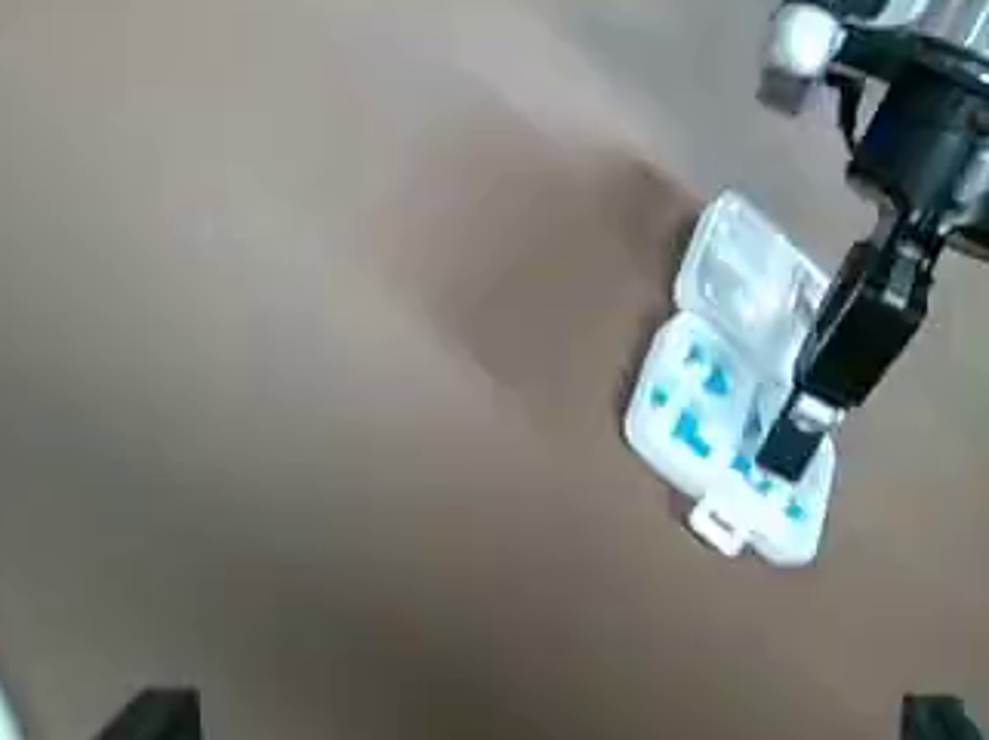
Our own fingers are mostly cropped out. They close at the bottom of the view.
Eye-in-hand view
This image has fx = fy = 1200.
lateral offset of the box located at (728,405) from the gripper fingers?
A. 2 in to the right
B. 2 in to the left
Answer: A
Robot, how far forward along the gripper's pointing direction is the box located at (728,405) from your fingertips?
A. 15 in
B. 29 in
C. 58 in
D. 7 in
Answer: A
